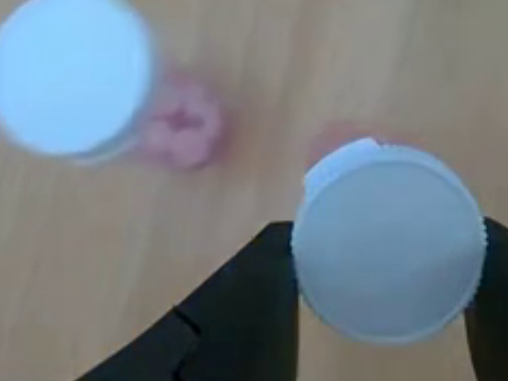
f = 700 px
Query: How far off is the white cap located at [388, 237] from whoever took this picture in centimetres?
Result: 9.0
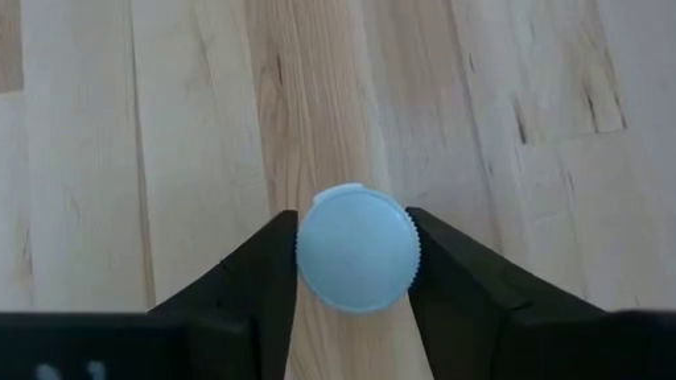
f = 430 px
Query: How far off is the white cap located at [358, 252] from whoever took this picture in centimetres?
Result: 9.0
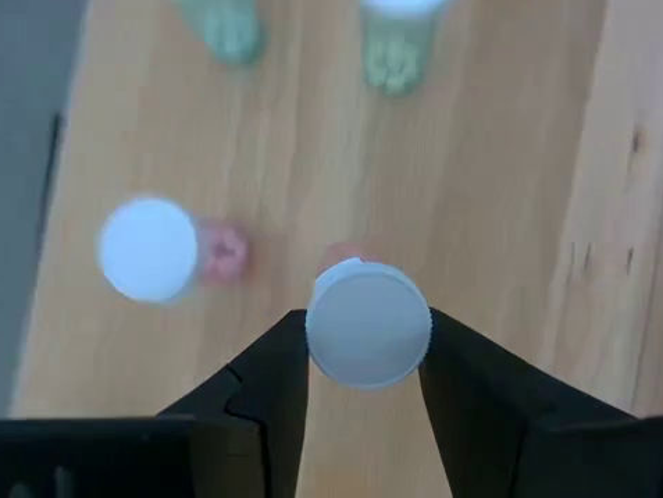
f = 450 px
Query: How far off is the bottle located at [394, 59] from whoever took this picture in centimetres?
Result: 16.3
